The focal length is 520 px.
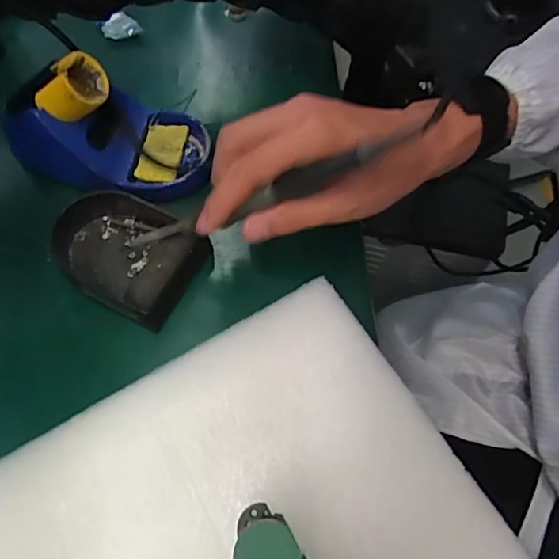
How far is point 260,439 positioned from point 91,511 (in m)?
0.099

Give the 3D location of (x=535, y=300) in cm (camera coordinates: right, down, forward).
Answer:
(19.8, 1.6, 40.4)

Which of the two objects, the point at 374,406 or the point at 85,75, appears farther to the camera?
the point at 85,75

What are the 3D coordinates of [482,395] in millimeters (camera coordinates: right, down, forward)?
(177, 101, 454)

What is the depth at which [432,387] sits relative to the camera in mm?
478

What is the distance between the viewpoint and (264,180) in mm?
305

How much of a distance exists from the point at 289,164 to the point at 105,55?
0.293 meters

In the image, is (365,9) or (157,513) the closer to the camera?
(157,513)

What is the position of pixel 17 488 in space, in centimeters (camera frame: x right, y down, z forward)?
(-14.6, 11.6, 29.0)

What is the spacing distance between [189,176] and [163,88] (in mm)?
156

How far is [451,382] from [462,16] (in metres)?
0.765

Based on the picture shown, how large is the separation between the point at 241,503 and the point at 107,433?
0.284ft

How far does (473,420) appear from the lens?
1.473 feet

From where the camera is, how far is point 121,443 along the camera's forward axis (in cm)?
29.8

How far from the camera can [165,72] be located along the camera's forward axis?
1.642ft

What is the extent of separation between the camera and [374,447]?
29.7cm

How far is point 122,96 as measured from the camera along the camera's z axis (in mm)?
413

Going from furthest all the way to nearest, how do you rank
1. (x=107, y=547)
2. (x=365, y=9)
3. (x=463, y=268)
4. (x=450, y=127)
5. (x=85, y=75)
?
(x=463, y=268) > (x=365, y=9) > (x=85, y=75) > (x=450, y=127) > (x=107, y=547)

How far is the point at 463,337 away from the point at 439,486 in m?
0.222

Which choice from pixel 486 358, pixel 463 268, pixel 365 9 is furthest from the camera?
pixel 463 268

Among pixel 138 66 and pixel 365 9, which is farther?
pixel 138 66

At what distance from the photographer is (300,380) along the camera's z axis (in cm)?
31.4

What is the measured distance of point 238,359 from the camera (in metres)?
0.318
